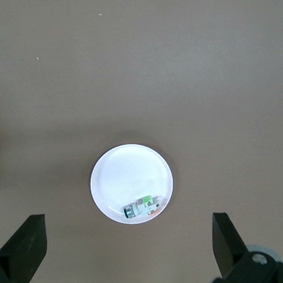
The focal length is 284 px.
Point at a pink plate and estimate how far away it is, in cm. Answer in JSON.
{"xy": [124, 173], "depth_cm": 64.3}
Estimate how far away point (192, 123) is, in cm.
63.9
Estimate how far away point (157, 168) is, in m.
0.642
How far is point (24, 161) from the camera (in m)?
0.639
